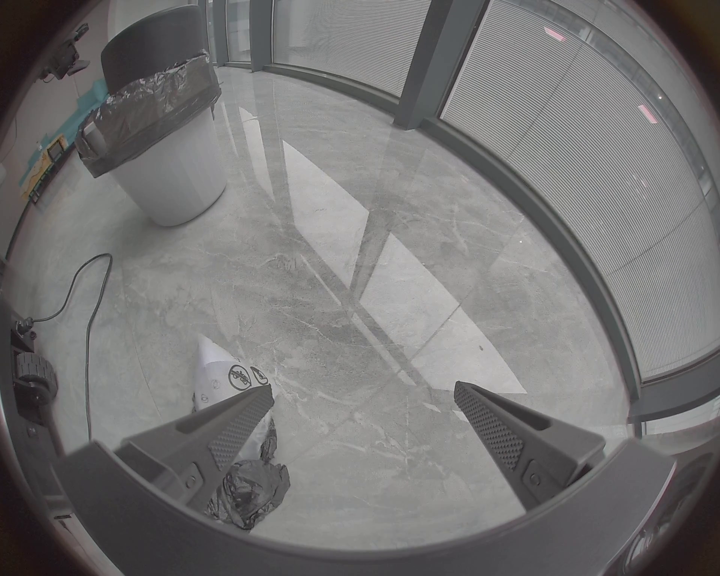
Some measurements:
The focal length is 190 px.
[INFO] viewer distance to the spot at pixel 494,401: 6.5 cm
